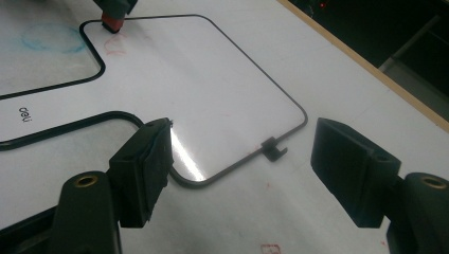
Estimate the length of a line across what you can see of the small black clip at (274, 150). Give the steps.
True size ≈ 1.8 cm
Endpoints: (266, 140), (280, 157)
Apparent size = √((280 − 266)² + (157 − 140)²) = 22 px
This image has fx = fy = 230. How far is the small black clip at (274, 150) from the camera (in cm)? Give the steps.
Distance = focal length × true size / apparent size = 230 × 1.8 / 22 = 18.8 cm
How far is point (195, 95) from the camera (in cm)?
21.1
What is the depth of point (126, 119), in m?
0.175
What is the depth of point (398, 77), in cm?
133.6
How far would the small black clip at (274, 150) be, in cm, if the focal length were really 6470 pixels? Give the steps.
Distance = focal length × true size / apparent size = 6470 × 1.8 / 22 = 529.4 cm
